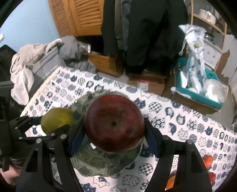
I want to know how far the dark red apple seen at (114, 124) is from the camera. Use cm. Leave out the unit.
8.4
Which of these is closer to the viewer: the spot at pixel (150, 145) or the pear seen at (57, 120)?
spot at pixel (150, 145)
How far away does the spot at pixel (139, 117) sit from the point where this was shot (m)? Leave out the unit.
0.088
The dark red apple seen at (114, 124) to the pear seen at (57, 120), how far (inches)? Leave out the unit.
4.9
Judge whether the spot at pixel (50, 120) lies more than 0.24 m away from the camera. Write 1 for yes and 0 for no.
0
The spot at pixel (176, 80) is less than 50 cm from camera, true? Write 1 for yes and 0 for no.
1
